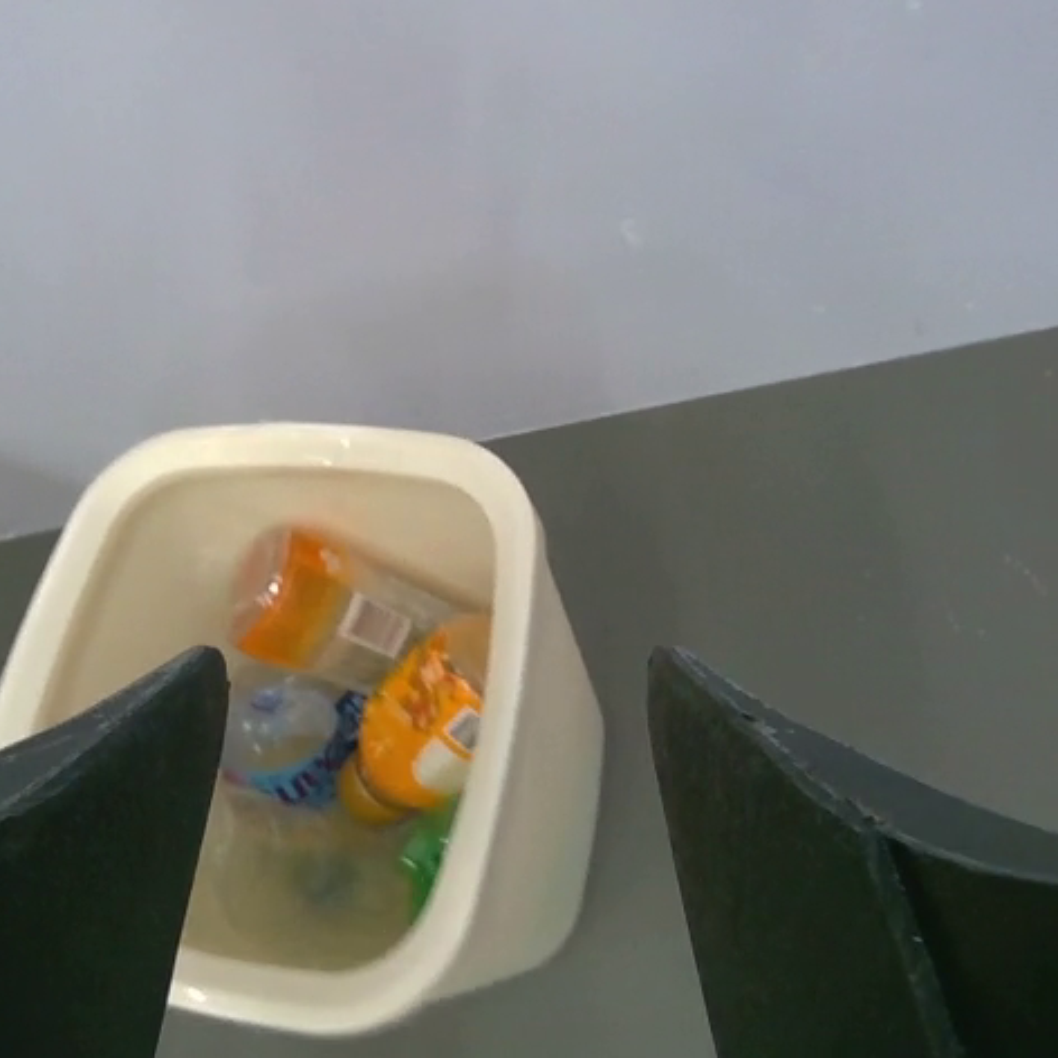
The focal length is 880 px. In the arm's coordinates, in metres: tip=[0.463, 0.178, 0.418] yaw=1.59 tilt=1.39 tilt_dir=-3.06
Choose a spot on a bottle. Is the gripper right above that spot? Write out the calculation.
Bottle: pixel (319, 610)
Going straight down, the gripper lands at: (654, 920)
Offset right in the image ≈ -0.127 m
Offset up in the image ≈ 0.120 m
Image right, in the arm's axes = (cos(yaw), sin(yaw)) = (cos(1.59), sin(1.59)) = (-0.019, 1.000)
Image up, in the arm's axes = (-sin(yaw), cos(yaw)) = (-1.000, -0.019)
Move = offset right · image right + offset up · image up = -0.127 · (-0.019, 1.000) + 0.120 · (-1.000, -0.019) = (-0.118, -0.129) m
Target = tip + move = (0.463, 0.178) + (-0.118, -0.129) = (0.345, 0.049) m
Length of the move = √((-0.118)² + (-0.129)²) = 0.175 m
Lined up (within 0.02 m)? 0.175 ≥ 0.02, so no
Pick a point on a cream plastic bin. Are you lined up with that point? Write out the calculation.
Cream plastic bin: pixel (131, 592)
Going straight down, the gripper lands at: (654, 920)
Offset right in the image ≈ -0.194 m
Offset up in the image ≈ 0.115 m
Image right, in the arm's axes = (cos(yaw), sin(yaw)) = (cos(1.59), sin(1.59)) = (-0.019, 1.000)
Image up, in the arm's axes = (-sin(yaw), cos(yaw)) = (-1.000, -0.019)
Move = offset right · image right + offset up · image up = -0.194 · (-0.019, 1.000) + 0.115 · (-1.000, -0.019) = (-0.111, -0.196) m
Target = tip + move = (0.463, 0.178) + (-0.111, -0.196) = (0.352, -0.018) m
Length of the move = √((-0.111)² + (-0.196)²) = 0.225 m
Lined up (within 0.02 m)? 0.225 ≥ 0.02, so no
